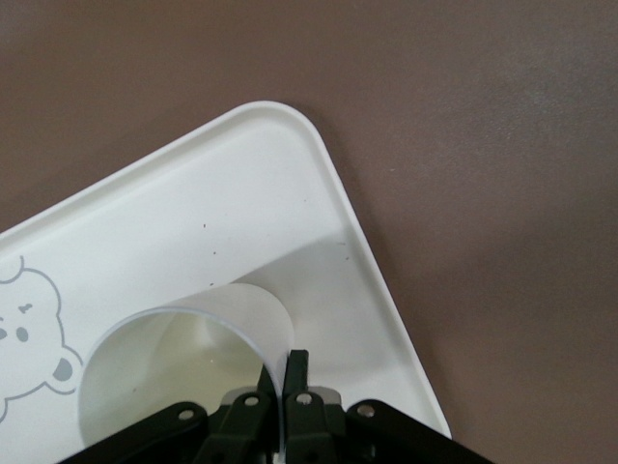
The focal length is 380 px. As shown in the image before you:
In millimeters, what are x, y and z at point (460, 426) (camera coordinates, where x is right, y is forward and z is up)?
(79, 198, -103)

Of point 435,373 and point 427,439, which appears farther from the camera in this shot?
point 435,373

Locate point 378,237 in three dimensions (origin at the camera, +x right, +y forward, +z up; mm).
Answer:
(35, 196, -2)

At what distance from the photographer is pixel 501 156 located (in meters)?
0.18

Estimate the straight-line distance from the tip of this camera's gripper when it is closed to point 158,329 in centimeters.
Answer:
6.4

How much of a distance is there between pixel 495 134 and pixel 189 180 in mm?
161

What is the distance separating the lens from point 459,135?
186 millimetres

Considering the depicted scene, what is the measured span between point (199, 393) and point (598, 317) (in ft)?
0.66

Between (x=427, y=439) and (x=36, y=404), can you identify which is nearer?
(x=427, y=439)

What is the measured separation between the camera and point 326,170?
7.53 inches

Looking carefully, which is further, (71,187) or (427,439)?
(71,187)

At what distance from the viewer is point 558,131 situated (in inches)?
7.05

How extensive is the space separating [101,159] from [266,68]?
10.9 centimetres

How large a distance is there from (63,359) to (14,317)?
41mm

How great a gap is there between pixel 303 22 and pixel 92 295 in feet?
0.64

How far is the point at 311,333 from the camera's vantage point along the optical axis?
0.669 feet

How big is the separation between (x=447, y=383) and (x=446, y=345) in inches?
0.81

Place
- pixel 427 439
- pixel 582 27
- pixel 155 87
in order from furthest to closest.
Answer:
pixel 155 87, pixel 582 27, pixel 427 439

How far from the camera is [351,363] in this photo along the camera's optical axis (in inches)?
7.94

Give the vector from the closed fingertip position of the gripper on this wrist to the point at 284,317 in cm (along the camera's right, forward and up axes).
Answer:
(-0.3, 2.7, 1.7)

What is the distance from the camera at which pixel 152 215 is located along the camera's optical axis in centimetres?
21.2

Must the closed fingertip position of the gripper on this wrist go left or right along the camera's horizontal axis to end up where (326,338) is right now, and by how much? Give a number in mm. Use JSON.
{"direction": "right", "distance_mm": 19}

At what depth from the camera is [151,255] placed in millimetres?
214

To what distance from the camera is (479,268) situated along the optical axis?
0.19 m

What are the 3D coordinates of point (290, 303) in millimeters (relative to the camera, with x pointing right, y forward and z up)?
(-12, 204, -38)

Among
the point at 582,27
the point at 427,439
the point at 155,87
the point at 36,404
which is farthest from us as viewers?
the point at 36,404

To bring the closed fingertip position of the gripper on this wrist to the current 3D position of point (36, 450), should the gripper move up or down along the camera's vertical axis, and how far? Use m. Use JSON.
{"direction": "down", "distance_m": 0.080}
